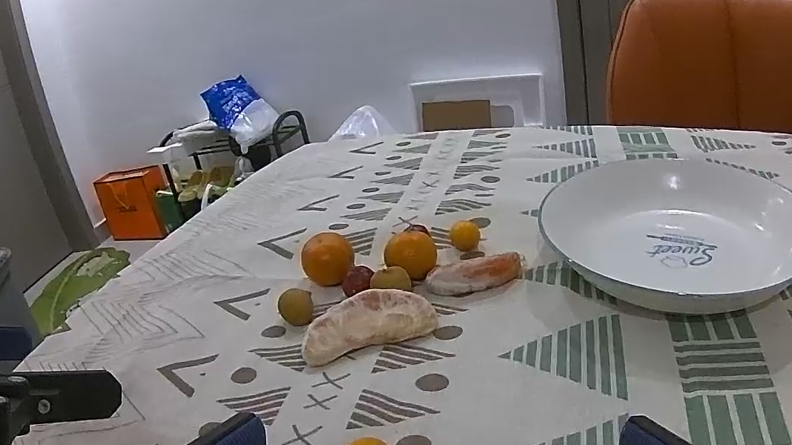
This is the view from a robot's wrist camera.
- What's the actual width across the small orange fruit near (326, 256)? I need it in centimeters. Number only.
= 3.9
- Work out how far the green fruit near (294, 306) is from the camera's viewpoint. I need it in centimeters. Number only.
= 37.8
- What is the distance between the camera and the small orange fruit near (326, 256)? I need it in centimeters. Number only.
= 40.7
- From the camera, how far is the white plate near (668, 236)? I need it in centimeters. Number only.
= 40.1
